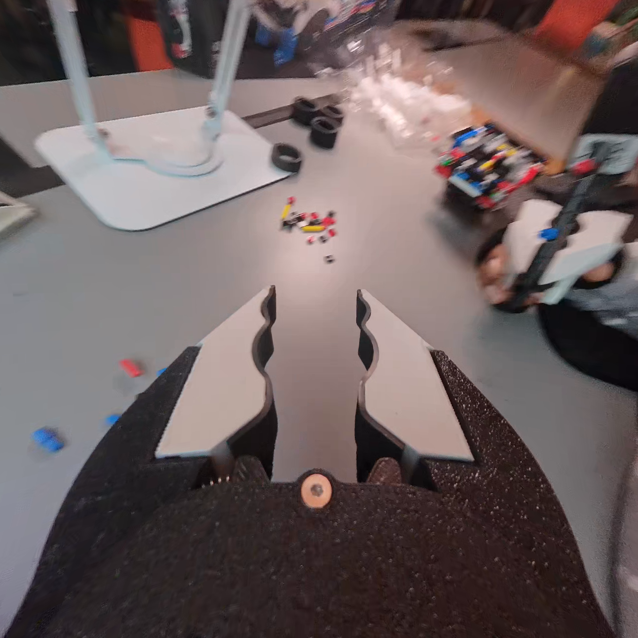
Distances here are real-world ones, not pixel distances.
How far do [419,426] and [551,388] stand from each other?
0.979 ft

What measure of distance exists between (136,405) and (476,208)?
494 millimetres

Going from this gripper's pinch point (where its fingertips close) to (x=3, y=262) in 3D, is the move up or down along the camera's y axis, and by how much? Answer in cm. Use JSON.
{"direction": "up", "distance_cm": 2.9}

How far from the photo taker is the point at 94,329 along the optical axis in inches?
7.65

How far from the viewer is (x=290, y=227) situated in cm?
29.7

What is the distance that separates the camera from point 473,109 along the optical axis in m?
0.558

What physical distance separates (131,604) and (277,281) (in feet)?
0.762

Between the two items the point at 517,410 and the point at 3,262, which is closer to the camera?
the point at 3,262

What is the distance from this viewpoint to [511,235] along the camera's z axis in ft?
0.649

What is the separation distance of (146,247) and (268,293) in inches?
7.09

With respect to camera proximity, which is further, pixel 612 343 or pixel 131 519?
pixel 612 343

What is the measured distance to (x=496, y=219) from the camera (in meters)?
0.418

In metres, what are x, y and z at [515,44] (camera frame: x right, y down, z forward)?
(0.809, -1.130, 1.100)

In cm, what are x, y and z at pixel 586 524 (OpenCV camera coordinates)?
(21.2, 16.2, 21.1)

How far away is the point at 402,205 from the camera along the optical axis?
374 millimetres

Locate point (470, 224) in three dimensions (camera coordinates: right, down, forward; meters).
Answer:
(0.222, -0.138, 0.392)

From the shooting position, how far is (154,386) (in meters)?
0.078

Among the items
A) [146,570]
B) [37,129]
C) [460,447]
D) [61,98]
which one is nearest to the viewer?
[146,570]

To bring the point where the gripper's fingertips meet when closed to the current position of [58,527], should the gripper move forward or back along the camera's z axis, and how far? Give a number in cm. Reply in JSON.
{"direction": "back", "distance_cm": 10.3}

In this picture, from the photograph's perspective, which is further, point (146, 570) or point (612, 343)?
point (612, 343)

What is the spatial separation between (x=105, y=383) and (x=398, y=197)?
1.282 ft

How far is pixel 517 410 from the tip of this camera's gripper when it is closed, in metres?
0.232

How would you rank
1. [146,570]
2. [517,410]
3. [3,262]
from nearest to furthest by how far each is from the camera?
1. [146,570]
2. [3,262]
3. [517,410]

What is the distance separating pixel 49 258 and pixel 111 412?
0.142m

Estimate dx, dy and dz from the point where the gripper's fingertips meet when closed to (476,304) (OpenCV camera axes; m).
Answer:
(0.182, -0.003, 0.158)

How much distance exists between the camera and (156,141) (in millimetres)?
295

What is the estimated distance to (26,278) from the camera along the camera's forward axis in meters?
0.201
